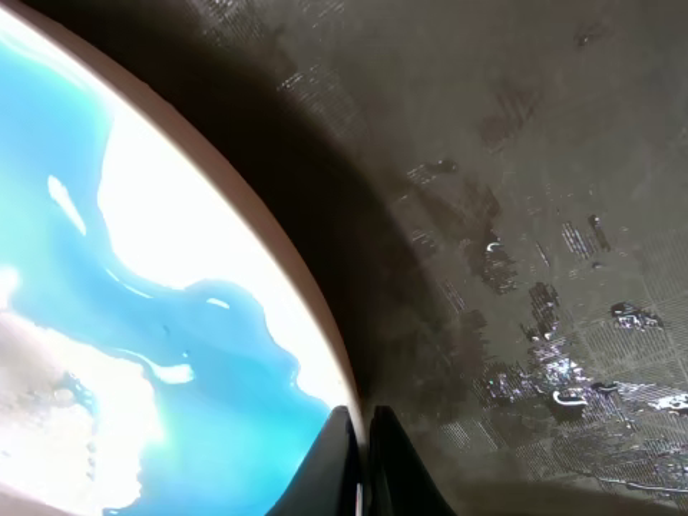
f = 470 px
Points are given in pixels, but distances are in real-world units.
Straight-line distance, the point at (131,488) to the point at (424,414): 9 centimetres.
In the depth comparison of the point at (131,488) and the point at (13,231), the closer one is the point at (13,231).
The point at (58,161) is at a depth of 9 centimetres.
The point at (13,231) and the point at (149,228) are 3 centimetres apart.
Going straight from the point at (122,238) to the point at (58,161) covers 2 centimetres.
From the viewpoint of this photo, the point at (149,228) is 9 centimetres away.
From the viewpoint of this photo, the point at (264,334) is 10 centimetres away.
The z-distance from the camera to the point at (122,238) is 9 centimetres.
